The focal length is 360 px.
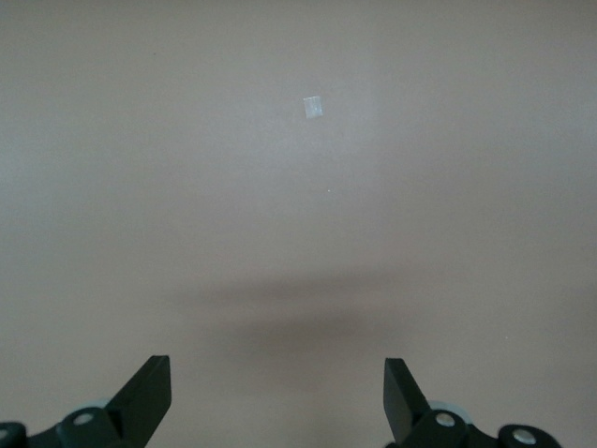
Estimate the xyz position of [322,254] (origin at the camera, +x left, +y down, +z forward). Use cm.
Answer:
(-3.7, 4.7, 55.6)

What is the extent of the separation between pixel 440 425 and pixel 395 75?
524 millimetres

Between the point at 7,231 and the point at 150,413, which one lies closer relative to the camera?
the point at 150,413

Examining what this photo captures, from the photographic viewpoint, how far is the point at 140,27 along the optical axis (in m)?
0.527

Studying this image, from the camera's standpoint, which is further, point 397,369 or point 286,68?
point 286,68

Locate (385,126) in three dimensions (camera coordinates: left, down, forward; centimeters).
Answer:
(-13.0, -14.6, 54.0)

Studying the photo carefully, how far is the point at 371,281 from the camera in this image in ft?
1.837

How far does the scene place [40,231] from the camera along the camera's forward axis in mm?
553

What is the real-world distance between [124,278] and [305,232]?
288mm

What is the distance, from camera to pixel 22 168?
1.786ft

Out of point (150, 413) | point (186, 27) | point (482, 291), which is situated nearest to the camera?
point (150, 413)

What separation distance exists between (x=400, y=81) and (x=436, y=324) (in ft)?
1.235

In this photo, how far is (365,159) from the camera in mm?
544

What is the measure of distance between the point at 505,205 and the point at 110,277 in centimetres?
61.8

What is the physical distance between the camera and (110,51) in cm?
53.0

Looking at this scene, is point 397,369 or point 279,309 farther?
point 279,309

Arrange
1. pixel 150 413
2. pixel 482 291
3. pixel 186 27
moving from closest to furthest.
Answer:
pixel 150 413
pixel 186 27
pixel 482 291

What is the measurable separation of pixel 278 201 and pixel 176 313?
23.7 cm

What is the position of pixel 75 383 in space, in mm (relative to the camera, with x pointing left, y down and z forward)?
(356, 255, 574)

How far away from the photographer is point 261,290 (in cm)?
56.1

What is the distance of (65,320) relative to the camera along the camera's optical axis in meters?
0.565

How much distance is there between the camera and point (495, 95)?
536mm

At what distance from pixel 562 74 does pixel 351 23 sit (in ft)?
1.055
